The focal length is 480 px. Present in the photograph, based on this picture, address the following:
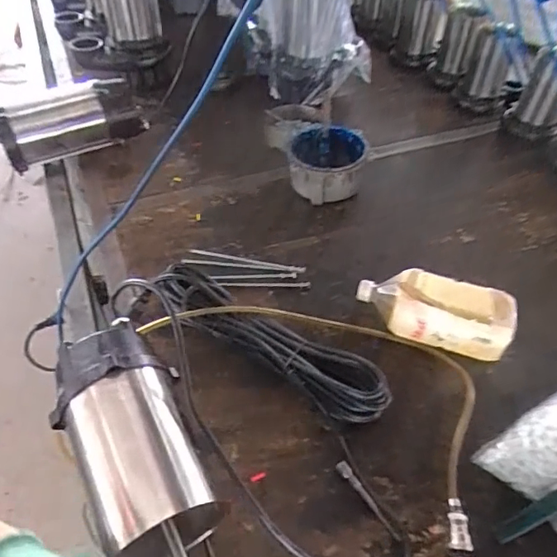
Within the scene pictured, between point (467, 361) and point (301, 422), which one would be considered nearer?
point (301, 422)

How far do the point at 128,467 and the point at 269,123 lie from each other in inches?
30.96

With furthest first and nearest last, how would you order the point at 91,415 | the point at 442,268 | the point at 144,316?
the point at 442,268 > the point at 144,316 > the point at 91,415

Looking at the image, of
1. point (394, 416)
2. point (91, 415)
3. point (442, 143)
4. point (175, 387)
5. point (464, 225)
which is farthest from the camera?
point (442, 143)

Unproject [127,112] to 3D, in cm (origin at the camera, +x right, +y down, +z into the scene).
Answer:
(-30.5, -33.5, 97.9)

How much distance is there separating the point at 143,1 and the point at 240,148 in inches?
18.30

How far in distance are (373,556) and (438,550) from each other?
0.071 metres

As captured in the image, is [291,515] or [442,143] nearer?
[291,515]

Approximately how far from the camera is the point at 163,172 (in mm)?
971

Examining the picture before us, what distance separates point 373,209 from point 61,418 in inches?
24.48

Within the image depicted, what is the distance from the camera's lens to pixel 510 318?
641 millimetres

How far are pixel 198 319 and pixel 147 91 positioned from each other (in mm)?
831

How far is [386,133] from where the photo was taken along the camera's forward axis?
3.632 ft

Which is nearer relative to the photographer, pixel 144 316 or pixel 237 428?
pixel 237 428

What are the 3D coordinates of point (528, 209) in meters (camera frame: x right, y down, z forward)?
(0.479, -0.132, 0.928)

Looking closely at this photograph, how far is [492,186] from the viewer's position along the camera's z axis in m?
0.976

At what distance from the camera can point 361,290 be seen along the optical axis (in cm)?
71.3

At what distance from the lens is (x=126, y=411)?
1.630 feet

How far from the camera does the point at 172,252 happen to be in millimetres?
831

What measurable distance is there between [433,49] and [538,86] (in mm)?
378

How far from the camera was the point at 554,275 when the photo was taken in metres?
0.806

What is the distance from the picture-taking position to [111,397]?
502mm

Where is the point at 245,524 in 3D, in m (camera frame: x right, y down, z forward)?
(-0.036, 0.268, 0.528)
